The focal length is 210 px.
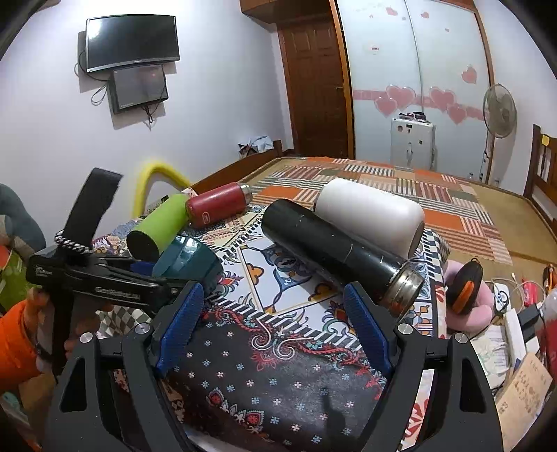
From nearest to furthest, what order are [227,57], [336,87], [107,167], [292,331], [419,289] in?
[419,289]
[292,331]
[107,167]
[227,57]
[336,87]

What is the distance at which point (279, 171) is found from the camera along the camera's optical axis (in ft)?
3.96

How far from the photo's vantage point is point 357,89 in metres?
1.59

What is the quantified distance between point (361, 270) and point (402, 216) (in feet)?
0.26

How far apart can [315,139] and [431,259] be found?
2.76 metres

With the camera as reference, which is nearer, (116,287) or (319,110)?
(116,287)

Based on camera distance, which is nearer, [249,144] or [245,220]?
[245,220]

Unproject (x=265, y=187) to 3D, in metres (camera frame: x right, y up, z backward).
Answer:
(-0.032, 0.205, -1.020)

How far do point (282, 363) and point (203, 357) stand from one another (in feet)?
0.24

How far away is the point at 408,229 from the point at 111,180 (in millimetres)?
274

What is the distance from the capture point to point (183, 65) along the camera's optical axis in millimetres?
1189

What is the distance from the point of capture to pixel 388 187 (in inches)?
33.58

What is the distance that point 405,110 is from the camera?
1.46 metres

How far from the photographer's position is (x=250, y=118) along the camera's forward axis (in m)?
2.08

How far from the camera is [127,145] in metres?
1.04

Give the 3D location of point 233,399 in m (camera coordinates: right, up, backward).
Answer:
(-0.031, -0.135, -0.131)

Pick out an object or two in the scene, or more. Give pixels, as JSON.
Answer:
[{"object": "teal cup", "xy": [189, 262]}]

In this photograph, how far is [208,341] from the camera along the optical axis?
0.18 meters
